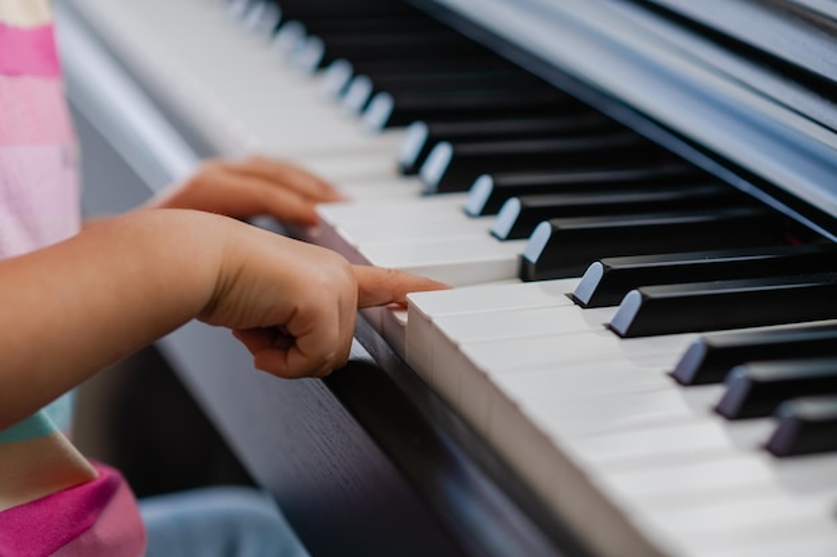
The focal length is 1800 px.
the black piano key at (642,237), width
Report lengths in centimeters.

About 1.2 cm.

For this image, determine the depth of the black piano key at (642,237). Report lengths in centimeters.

About 56.3 cm.

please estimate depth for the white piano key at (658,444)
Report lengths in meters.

About 0.441 m.

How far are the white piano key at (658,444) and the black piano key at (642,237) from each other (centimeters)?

About 13.4 cm.

